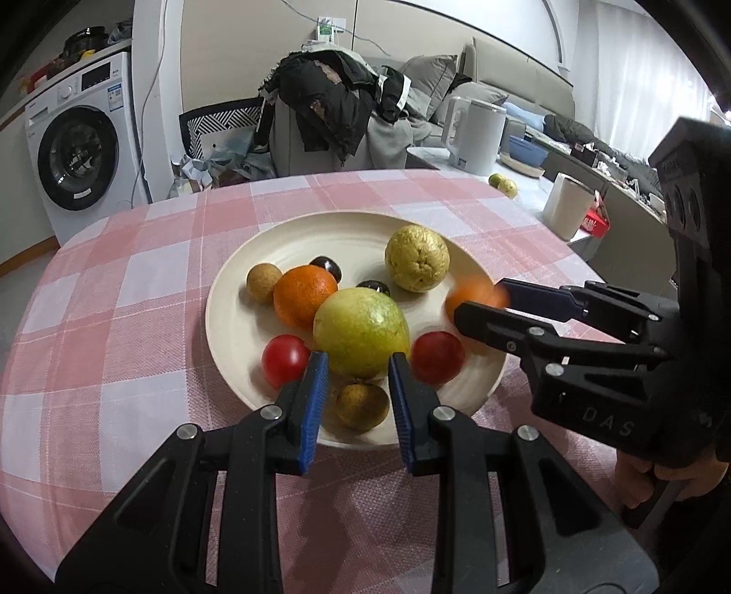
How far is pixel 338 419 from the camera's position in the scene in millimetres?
151

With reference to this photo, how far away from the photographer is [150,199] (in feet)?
4.373

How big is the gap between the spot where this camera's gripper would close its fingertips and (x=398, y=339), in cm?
3.3

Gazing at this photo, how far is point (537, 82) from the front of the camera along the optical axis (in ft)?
6.763

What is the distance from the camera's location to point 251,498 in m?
0.046

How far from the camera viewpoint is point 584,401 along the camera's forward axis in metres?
0.080

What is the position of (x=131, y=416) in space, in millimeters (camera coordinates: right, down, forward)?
(-166, 94, 139)

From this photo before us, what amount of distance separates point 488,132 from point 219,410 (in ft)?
3.494

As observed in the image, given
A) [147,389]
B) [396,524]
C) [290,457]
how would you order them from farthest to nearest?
[147,389]
[396,524]
[290,457]

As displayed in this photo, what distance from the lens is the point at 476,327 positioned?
0.512 ft

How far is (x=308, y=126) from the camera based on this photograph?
3.631 feet

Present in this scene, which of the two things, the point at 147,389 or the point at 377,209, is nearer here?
the point at 147,389

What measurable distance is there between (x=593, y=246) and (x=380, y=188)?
967 millimetres

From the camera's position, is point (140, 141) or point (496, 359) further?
point (140, 141)

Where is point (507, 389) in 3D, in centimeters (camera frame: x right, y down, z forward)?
(11.7, 8.0, 18.9)

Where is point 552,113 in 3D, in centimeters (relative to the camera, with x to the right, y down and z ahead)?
(237.2, -212.8, 232.3)

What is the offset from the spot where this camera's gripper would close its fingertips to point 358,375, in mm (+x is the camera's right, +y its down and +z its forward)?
(1, 15, 22)

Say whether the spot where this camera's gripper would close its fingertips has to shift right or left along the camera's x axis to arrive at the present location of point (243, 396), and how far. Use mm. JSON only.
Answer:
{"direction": "left", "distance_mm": 63}

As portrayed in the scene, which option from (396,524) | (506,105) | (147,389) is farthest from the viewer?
(506,105)

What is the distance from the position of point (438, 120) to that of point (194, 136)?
182.3cm

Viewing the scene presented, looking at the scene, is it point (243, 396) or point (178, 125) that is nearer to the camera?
point (243, 396)

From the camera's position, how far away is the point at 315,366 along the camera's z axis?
0.111 m

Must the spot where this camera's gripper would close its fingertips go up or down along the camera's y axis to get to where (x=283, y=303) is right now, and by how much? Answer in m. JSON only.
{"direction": "up", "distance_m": 0.024}

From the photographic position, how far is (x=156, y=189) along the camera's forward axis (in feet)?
4.432

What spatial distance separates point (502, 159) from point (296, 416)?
136.5 centimetres

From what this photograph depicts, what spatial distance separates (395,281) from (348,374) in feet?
0.357

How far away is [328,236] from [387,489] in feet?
0.775
